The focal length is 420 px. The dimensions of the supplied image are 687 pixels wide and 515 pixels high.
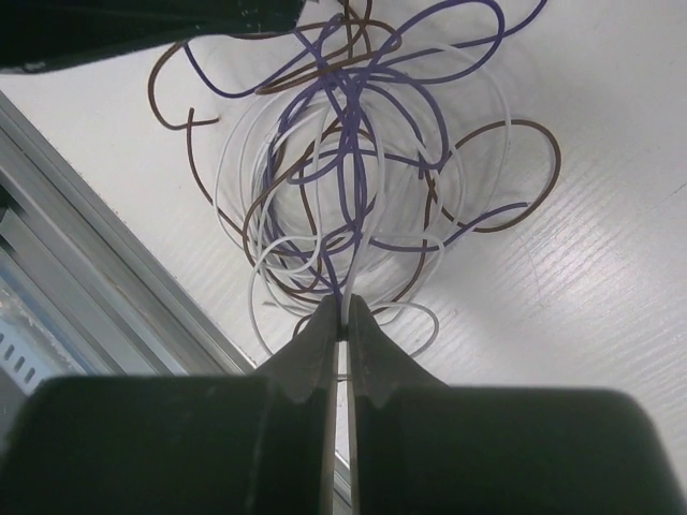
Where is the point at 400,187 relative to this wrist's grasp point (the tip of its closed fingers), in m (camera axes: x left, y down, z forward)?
(-0.025, -0.049, 0.039)

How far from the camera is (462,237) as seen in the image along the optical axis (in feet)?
0.618

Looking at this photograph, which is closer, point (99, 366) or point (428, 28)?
point (428, 28)

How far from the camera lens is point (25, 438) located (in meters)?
0.031

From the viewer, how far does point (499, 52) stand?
0.168m

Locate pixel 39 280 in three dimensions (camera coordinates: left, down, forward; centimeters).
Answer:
(19.9, 1.6, 26.6)

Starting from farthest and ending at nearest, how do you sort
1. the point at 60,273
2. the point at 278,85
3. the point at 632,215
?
the point at 60,273 > the point at 278,85 > the point at 632,215

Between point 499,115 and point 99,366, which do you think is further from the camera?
point 99,366

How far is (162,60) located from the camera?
20.8 centimetres

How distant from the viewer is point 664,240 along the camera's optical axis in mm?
168

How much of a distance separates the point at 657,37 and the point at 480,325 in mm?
130

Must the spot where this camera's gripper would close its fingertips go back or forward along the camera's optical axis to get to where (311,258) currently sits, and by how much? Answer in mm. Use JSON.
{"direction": "forward", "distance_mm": 47}

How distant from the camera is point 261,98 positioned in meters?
0.199

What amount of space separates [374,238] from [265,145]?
0.224ft

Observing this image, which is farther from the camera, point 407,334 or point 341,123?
point 407,334

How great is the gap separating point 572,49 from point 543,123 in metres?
0.028

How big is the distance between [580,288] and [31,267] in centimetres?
31.4

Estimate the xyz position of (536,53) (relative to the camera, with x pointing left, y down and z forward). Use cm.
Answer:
(-7.4, -8.0, 16.5)

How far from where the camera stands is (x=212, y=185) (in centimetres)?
21.7

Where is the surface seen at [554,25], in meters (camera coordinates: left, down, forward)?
(-0.079, -0.089, 0.162)

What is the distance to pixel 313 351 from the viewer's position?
0.094 m

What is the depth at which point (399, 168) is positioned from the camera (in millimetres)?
187

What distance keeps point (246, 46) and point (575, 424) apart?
208 millimetres

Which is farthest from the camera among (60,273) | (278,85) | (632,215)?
(60,273)

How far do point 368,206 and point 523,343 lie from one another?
95 millimetres

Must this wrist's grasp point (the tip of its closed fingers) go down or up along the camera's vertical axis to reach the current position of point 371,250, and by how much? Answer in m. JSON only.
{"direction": "up", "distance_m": 0.020}

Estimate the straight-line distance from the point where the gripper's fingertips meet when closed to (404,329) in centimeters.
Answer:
6.6
